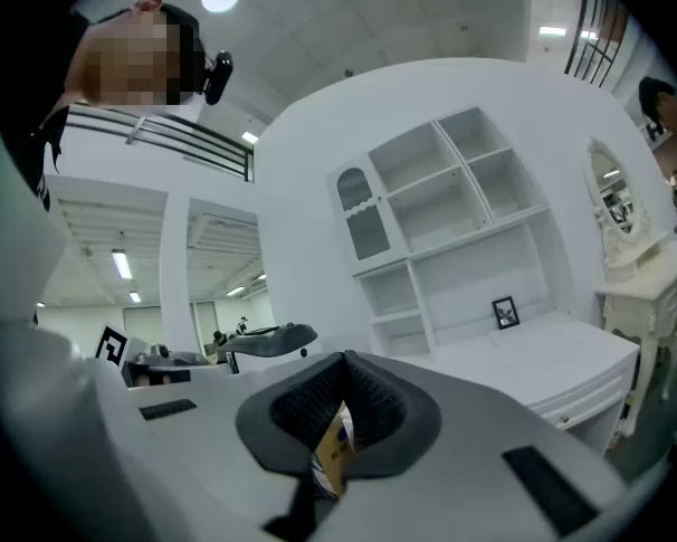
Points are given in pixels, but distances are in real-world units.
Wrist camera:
From the point at (482, 254) to the point at (241, 316) it is 562.4 centimetres.
Of the point at (451, 265) and the point at (241, 316), the lower depth value goes to the point at (451, 265).
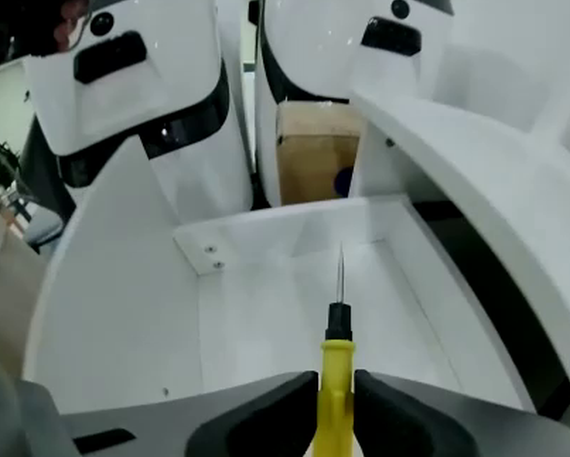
From the open white drawer seen at (248, 303) to the point at (399, 190) it is 26.5 centimetres.
Of the open white drawer seen at (248, 303) and the point at (505, 147), the lower depth value goes to the point at (505, 147).
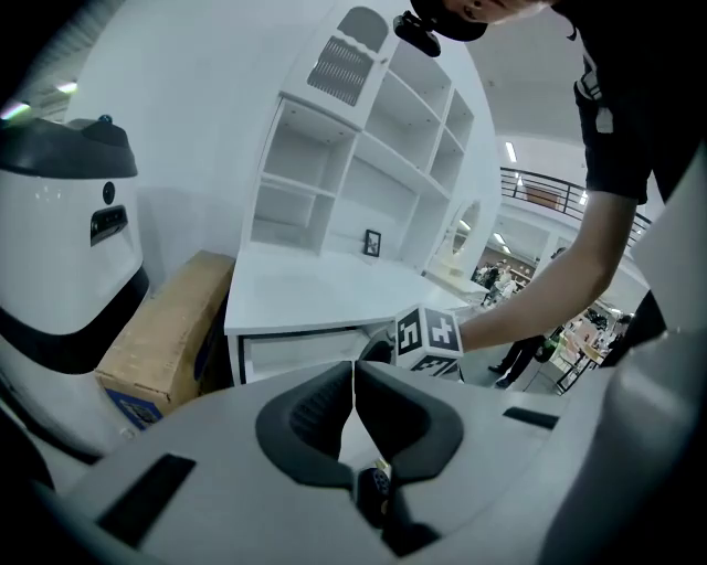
From the point at (376, 225) to the point at (470, 267) it is 190.5 centimetres.
Of the point at (470, 267) and the point at (344, 127), the lower depth value goes to the point at (344, 127).
